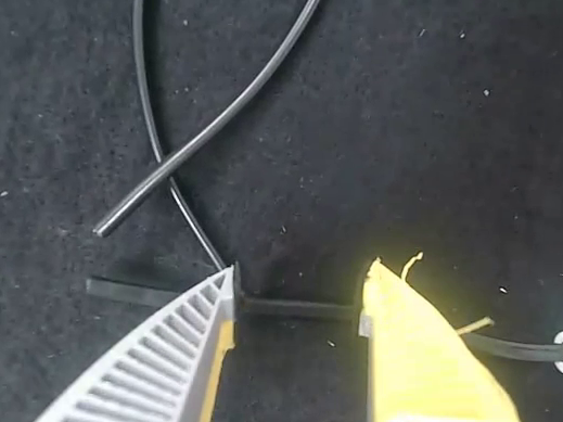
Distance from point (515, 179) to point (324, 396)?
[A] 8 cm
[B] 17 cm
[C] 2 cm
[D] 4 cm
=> A
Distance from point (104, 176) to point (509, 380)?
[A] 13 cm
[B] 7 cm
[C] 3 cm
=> A
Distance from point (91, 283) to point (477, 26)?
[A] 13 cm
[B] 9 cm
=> A
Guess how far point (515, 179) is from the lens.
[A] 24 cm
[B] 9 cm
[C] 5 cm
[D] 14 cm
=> D
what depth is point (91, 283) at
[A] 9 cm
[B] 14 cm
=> B
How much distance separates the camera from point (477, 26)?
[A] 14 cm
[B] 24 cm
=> A
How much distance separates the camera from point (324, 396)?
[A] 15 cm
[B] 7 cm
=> A
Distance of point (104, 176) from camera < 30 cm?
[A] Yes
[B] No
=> A
